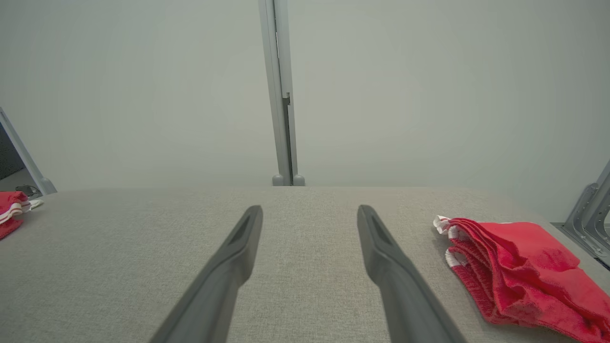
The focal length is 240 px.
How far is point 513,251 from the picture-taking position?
19.9 centimetres

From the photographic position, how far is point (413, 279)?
0.224 ft

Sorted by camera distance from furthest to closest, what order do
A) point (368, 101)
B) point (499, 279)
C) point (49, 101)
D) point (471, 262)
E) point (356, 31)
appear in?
point (49, 101)
point (368, 101)
point (356, 31)
point (471, 262)
point (499, 279)

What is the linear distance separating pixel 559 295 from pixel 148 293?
0.40m

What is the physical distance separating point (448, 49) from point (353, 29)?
0.804 feet

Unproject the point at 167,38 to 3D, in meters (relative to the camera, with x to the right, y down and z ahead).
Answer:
(-0.373, -0.421, 0.633)

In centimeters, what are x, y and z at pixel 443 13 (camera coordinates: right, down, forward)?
(33.7, -42.7, 54.3)

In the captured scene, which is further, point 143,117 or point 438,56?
point 143,117

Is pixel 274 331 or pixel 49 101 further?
pixel 49 101

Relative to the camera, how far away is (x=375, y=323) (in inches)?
8.67

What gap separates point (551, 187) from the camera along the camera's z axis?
731mm

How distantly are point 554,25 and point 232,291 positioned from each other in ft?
2.89

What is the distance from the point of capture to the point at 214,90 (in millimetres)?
696

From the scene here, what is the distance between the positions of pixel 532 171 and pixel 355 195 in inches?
26.96

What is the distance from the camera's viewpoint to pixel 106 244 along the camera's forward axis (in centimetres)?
33.6

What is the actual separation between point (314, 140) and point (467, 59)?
0.45 metres

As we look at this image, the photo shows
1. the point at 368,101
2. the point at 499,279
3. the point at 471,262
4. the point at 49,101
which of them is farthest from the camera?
the point at 49,101

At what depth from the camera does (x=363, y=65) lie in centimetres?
62.0

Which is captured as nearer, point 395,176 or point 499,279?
point 499,279

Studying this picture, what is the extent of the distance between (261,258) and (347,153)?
536 millimetres

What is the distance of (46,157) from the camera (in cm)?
87.1

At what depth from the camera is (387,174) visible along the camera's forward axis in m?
0.78

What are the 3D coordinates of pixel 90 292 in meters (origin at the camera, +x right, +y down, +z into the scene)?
(-0.245, 0.117, 0.264)
